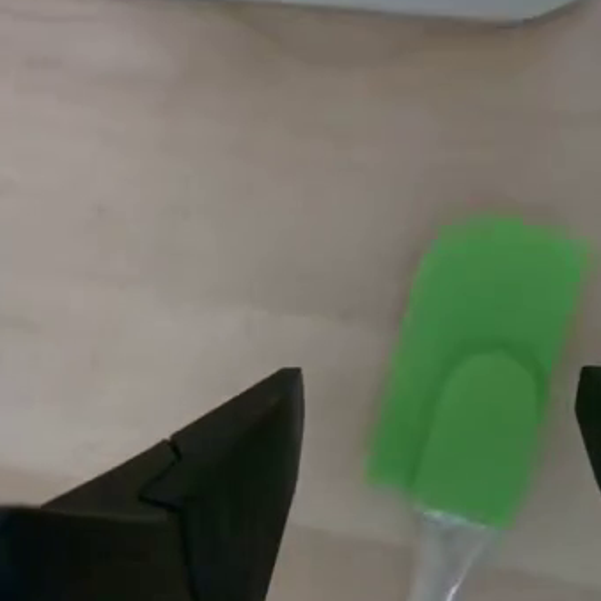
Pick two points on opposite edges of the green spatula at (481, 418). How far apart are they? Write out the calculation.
Physical span ≈ 3.4 cm
Endpoints: (383, 392), (538, 433)
Span in pixels = √((538 - 383)² + (433 - 392)²) = 160 px
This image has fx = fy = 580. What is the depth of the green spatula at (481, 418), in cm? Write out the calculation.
Distance from the camera = focal length · physical span / span in pixels = 580 · 3.4 / 160 = 12.3 cm
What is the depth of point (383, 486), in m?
0.126
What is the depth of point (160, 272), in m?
0.129
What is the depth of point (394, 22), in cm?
11.7
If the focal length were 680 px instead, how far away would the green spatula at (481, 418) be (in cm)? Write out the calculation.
Distance from the camera = focal length · physical span / span in pixels = 680 · 3.4 / 160 = 14.4 cm
